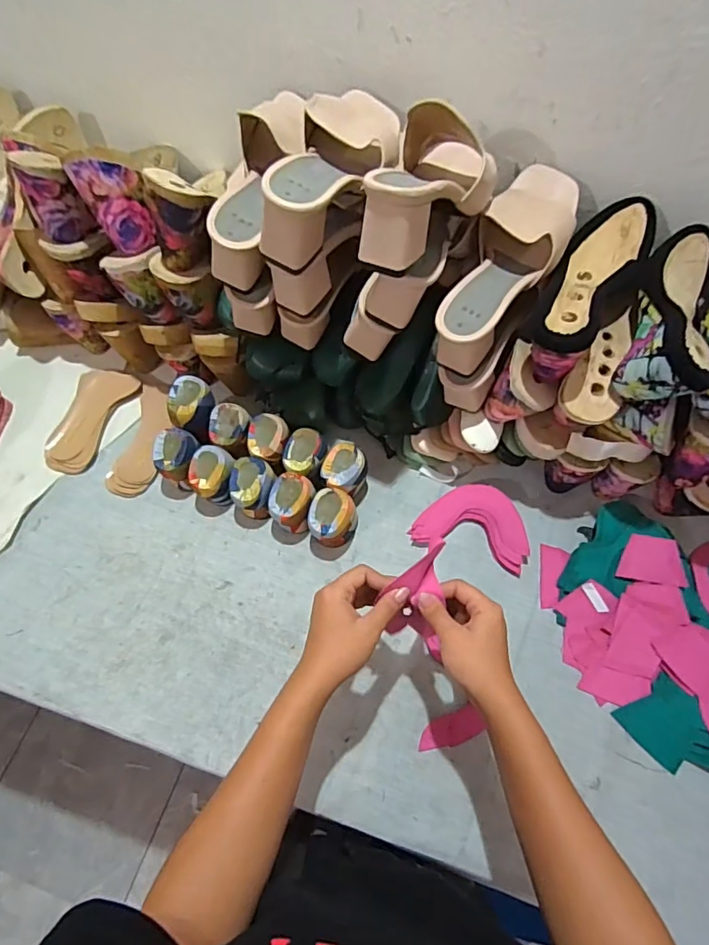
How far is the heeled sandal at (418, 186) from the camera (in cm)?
46.1
